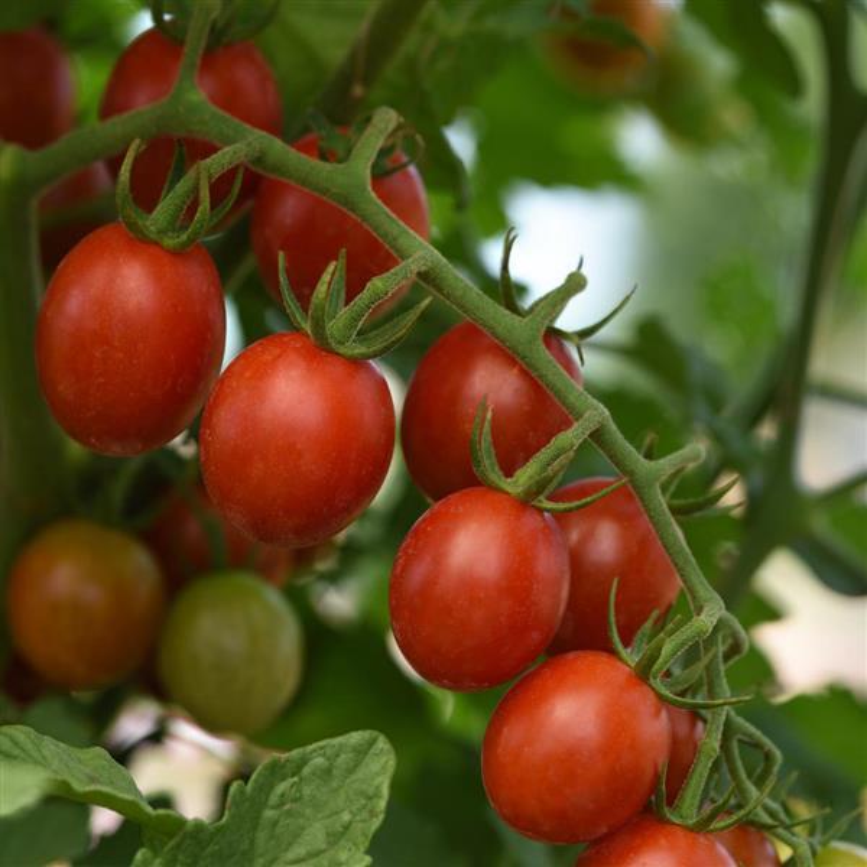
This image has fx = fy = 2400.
(1) Tell me if the unripe green tomato at (231, 652) is beyond 100 centimeters from the camera. Return JSON.
Solution: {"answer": false}
(2) Range to the tomato at (129, 341), in centimetres? Return JSON.
Solution: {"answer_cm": 38}
(3) Report the depth value at pixel (276, 461). Give it in centimetres. Return JSON.
Solution: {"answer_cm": 37}
(4) need distance pixel (713, 389) to the tomato at (129, 341)
Give it in centimetres. Return JSON.
Solution: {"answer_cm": 26}
